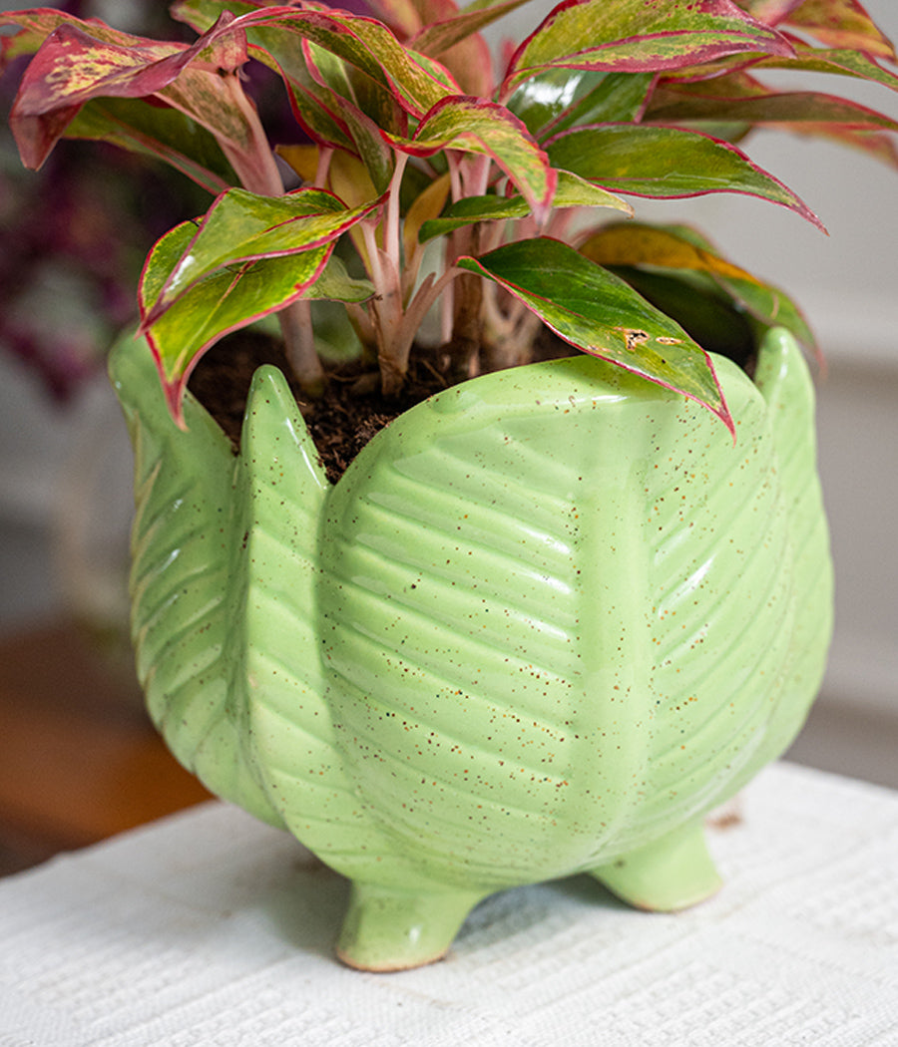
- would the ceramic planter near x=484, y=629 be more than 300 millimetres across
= No.
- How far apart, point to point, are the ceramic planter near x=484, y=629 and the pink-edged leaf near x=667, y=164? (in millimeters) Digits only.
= 100
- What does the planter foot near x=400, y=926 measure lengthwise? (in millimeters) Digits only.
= 34
